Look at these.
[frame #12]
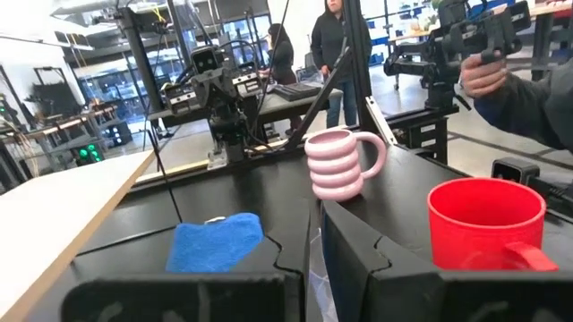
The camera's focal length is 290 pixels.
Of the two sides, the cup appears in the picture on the right.
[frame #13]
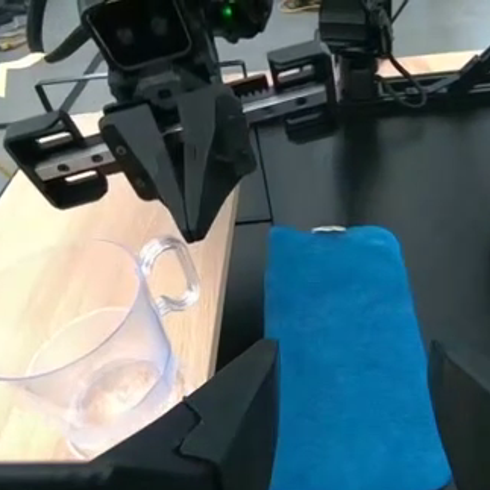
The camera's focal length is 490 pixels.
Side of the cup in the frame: left.
